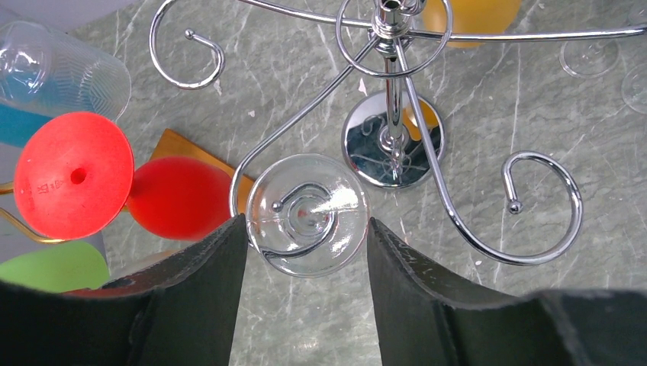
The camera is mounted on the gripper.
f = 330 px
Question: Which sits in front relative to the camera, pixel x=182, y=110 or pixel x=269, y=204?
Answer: pixel x=269, y=204

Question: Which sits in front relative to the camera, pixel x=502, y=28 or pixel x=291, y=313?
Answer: pixel x=502, y=28

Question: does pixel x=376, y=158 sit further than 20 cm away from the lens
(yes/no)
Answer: yes

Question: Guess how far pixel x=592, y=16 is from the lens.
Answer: ~43.0 cm

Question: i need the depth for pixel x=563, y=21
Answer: ~43.7 cm

